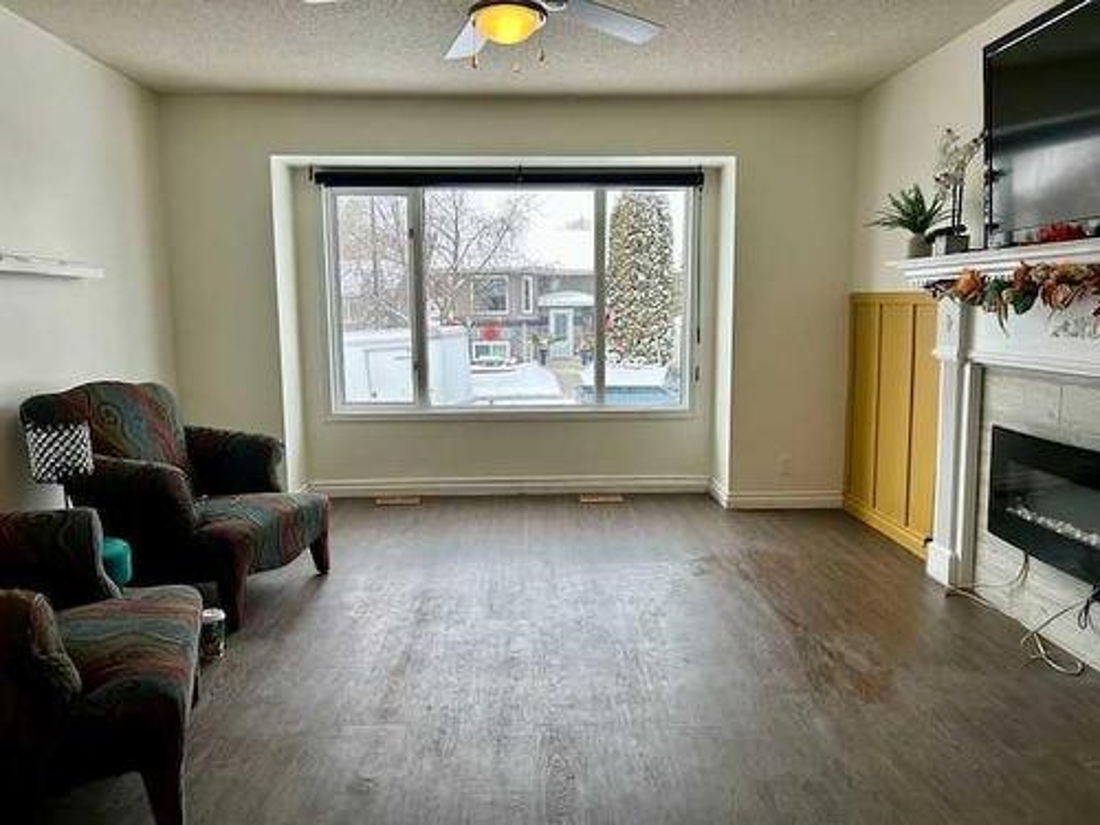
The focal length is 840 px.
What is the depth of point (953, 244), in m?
3.50
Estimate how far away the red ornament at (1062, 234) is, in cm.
282.0
